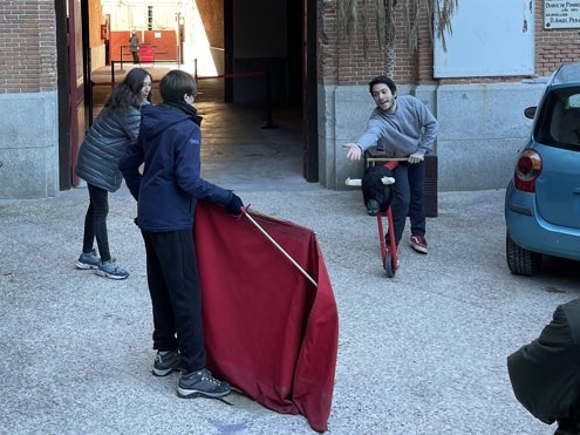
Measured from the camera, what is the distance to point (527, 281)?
7.58 metres

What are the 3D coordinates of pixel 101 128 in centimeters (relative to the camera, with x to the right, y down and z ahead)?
(-135, -64, 709)

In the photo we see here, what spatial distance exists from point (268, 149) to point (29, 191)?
4.67 meters

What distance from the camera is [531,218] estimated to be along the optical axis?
7154mm

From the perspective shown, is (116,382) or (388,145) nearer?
(116,382)

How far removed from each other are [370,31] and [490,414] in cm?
661

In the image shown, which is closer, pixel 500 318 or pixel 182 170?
pixel 182 170

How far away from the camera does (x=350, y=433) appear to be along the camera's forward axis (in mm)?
4791

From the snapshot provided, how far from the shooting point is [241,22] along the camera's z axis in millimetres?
21618

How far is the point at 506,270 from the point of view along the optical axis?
26.0 ft

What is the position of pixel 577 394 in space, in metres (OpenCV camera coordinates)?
(0.64, 0.40, 2.22)

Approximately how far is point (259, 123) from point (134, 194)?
12.7m

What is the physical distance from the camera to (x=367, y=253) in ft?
27.7

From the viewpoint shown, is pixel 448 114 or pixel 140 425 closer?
pixel 140 425

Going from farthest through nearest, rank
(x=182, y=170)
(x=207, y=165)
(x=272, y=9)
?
(x=272, y=9)
(x=207, y=165)
(x=182, y=170)

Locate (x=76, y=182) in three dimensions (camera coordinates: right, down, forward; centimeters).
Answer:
(-247, -41, 1143)

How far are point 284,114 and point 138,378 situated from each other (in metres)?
14.5

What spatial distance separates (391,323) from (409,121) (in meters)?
1.97

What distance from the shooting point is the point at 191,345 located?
16.6 ft

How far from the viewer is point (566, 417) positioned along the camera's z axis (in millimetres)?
2302

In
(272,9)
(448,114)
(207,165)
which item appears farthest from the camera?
(272,9)

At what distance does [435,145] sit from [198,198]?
668cm

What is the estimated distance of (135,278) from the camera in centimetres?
764
